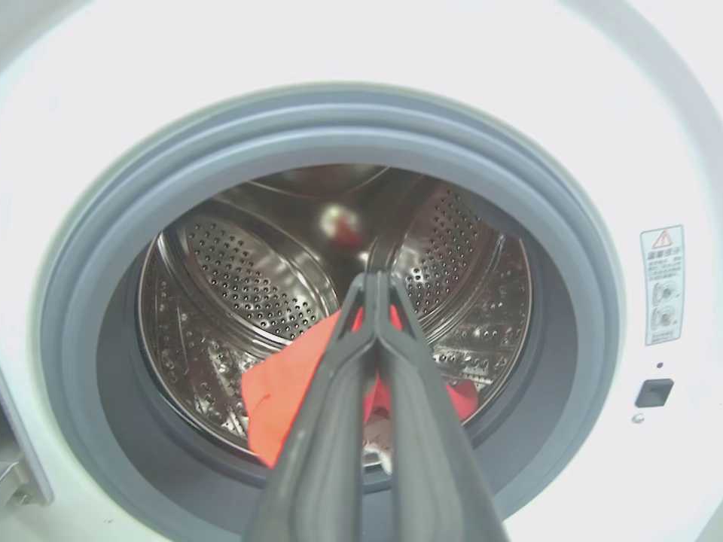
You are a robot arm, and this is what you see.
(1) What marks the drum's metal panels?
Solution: Rows of small round holes
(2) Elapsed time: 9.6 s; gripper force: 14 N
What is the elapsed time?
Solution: The elapsed time is 9.6 s.
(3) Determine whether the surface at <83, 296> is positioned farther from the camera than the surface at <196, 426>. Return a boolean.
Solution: False
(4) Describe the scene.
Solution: A gripper is reaching toward the open drum of a white front-loading machine. Inside the shiny metal drum are some red and orange-red fabric items. A small label is stuck on the white front to the right of the opening.
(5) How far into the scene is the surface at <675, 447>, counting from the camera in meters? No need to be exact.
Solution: 0.25 m
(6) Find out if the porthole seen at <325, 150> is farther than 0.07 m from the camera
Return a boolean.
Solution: True
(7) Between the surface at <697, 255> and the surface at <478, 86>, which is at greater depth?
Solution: The surface at <697, 255>
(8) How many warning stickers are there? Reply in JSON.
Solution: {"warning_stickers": 1}
